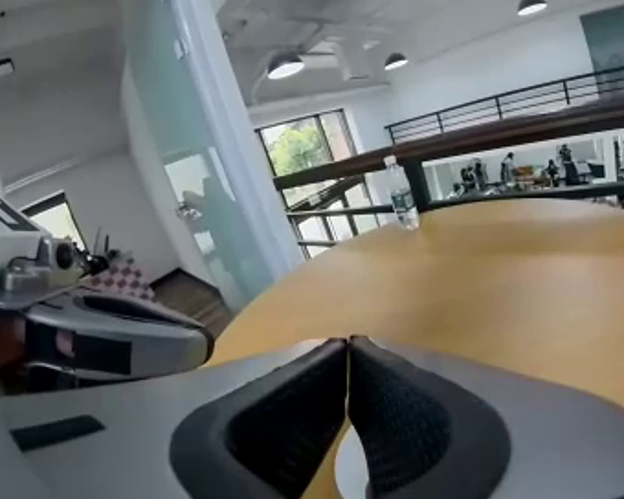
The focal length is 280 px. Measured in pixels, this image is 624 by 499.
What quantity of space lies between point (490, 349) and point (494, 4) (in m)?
6.475

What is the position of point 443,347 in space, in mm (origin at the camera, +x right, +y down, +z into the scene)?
(188, 151, 379)

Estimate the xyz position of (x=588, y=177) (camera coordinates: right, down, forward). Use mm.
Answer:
(5343, -1184, 3683)

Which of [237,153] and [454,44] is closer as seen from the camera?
[237,153]

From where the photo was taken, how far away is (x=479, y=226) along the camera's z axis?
0.623 metres

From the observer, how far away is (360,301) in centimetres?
57.7

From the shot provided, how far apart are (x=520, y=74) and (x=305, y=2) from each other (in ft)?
14.554

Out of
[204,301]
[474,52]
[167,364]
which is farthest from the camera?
[474,52]

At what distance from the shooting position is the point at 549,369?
0.851ft

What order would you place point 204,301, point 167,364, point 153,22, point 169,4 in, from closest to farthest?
point 167,364 < point 169,4 < point 153,22 < point 204,301

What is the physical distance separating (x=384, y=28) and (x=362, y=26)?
2.266 ft

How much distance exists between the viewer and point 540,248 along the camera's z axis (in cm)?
44.2

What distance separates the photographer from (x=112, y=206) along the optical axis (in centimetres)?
321.4

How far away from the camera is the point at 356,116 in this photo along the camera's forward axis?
5663 millimetres

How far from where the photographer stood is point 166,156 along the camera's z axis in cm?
186.2

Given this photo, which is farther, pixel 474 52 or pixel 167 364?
pixel 474 52

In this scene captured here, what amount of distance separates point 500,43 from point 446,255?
6.197m

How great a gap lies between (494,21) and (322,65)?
374.8cm

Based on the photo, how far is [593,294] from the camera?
0.968ft

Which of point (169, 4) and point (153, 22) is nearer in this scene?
point (169, 4)

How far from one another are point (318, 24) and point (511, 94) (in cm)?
410.4

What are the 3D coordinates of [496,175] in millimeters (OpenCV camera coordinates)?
(3836, -1450, 4833)

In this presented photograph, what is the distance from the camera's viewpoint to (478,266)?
49.6 cm
